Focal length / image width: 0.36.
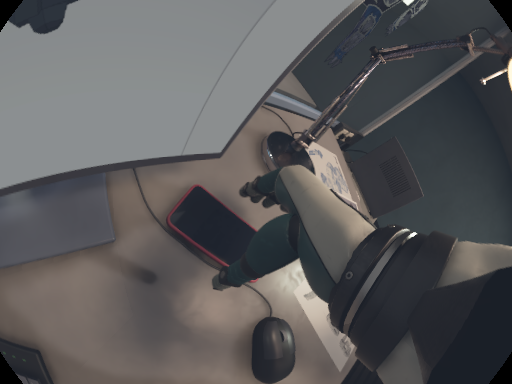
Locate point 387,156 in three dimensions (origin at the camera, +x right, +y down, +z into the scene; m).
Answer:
(0.798, -0.215, 0.889)

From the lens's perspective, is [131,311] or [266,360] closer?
[131,311]

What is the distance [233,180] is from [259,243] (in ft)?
0.64

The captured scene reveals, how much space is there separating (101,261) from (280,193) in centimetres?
19.6

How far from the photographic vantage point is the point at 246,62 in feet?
0.30

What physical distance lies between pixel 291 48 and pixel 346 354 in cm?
52.9

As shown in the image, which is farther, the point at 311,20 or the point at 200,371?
the point at 200,371

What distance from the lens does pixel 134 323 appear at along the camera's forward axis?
0.13 metres

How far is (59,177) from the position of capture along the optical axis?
0.08m

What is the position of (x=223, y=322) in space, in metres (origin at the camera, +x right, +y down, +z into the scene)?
(-0.040, 0.162, 0.183)

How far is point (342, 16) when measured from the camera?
0.07 m

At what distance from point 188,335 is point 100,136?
0.21 metres

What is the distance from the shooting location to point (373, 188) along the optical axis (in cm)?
98.5

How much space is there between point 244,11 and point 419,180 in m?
3.21

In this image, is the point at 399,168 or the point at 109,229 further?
the point at 399,168

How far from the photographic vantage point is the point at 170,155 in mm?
145

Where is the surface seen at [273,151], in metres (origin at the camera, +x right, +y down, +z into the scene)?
(0.033, -0.077, 0.340)

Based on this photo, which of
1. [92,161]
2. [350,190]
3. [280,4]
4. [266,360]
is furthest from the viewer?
[350,190]

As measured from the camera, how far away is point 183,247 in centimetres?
20.0

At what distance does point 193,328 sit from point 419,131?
331.0 centimetres

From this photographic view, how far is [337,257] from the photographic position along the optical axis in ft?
0.22

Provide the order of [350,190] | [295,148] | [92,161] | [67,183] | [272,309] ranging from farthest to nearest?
[350,190] → [295,148] → [272,309] → [67,183] → [92,161]

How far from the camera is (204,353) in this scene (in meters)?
0.15
